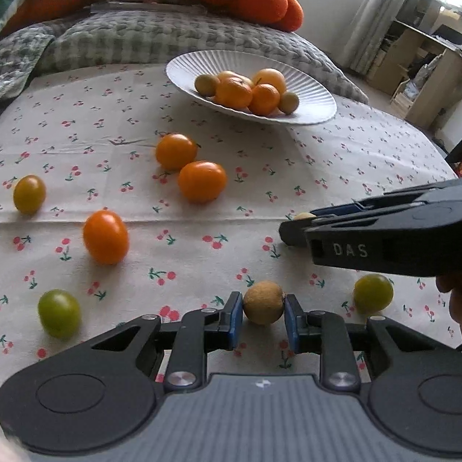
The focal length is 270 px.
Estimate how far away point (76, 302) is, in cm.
12.7
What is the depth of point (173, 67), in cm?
26.3
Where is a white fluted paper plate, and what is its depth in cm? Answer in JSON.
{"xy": [318, 106], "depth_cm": 30.8}
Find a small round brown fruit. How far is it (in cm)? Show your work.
Position in the image: (263, 299)
Opposite edges: (263, 281), (263, 325)
Size in the image = 325 - 281 = 44 px
True size: about 2.5 cm
Distance = focal length * true size / size in the image = 270 * 2.5 / 44 = 15.3 cm
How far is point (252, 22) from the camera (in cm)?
43.3
